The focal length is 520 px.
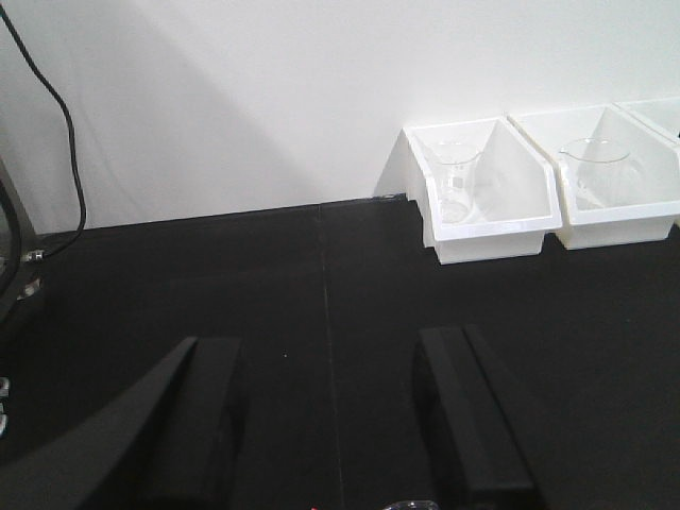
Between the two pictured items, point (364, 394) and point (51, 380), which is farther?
point (51, 380)

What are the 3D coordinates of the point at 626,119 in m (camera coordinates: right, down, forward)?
(0.416, -0.156, 0.738)

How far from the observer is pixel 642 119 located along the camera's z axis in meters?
0.73

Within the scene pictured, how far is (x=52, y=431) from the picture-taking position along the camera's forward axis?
0.51 metres

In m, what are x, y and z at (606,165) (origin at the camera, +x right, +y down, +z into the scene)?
(0.350, -0.083, 0.666)

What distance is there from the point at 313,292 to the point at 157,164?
0.34 m

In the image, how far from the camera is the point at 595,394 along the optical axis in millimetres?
485

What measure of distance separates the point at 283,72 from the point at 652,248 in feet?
1.76

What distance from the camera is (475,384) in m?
0.09

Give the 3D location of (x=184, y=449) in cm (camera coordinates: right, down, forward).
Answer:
(-2.2, 3.3, 8.0)

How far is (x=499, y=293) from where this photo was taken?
24.21 inches

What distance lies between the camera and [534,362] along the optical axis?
0.52 metres

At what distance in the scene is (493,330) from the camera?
567 mm

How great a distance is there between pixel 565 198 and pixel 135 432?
63.7 cm

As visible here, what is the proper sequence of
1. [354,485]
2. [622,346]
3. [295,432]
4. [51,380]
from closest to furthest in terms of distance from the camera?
[354,485], [295,432], [622,346], [51,380]

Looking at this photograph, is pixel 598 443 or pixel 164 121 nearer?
pixel 598 443

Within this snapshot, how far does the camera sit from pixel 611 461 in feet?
1.41

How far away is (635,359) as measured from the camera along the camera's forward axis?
51.5 cm

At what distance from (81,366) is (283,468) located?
0.907 feet

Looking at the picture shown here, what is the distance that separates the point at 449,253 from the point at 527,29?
0.34m

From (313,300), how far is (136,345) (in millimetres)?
212

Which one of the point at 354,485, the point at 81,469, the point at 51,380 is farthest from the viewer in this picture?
the point at 51,380

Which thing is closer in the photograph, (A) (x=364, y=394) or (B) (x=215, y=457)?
(B) (x=215, y=457)
